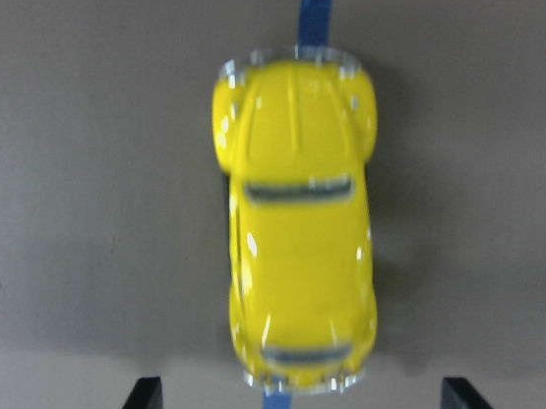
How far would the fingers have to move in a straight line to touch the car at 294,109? 9.8 centimetres
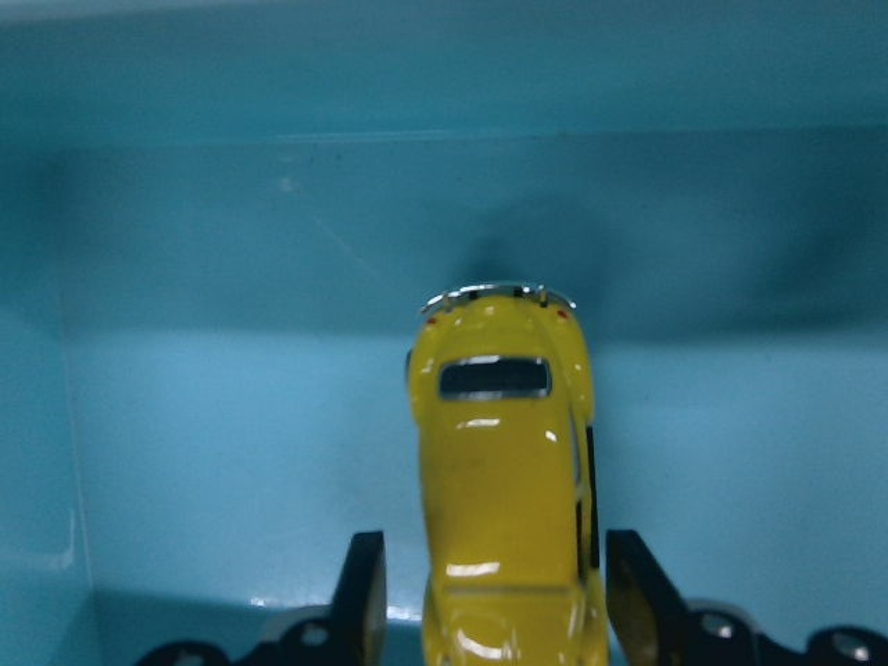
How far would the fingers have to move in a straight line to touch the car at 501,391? 4.6 centimetres
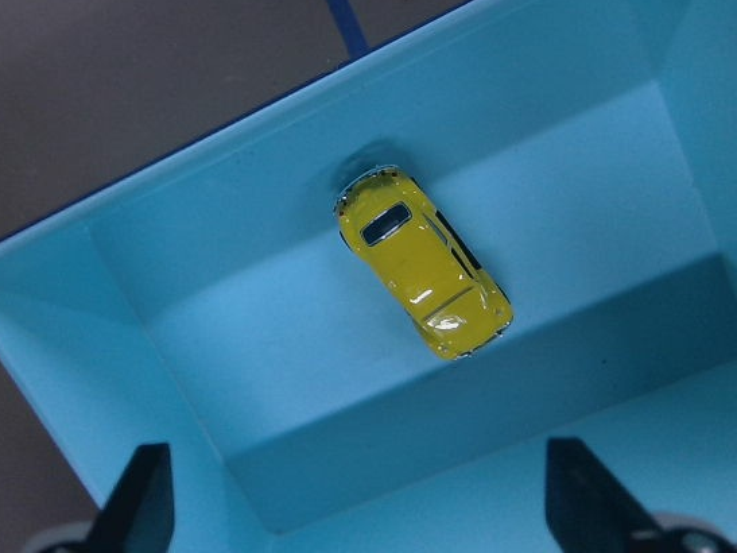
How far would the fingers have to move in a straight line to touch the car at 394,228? 15.2 centimetres
